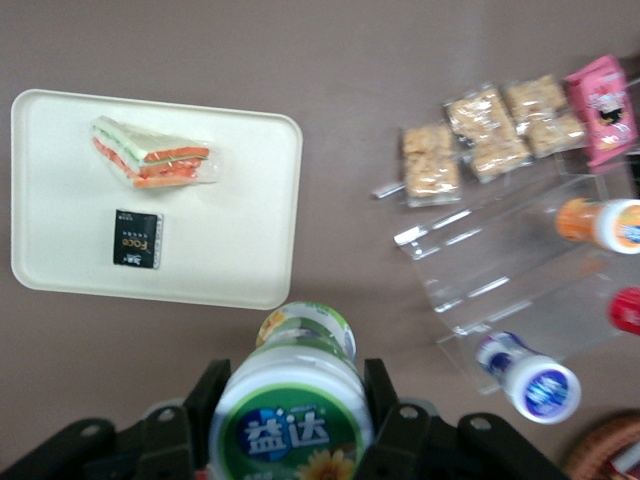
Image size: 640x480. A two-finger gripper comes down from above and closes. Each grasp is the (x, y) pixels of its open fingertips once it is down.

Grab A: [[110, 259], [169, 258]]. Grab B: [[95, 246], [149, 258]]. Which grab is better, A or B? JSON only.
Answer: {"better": "A", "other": "finger_hits_object"}

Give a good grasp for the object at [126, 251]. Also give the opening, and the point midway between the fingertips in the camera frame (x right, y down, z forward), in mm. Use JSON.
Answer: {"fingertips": [[112, 235], [169, 242]], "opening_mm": 77, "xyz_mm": [-251, -2, 525]}

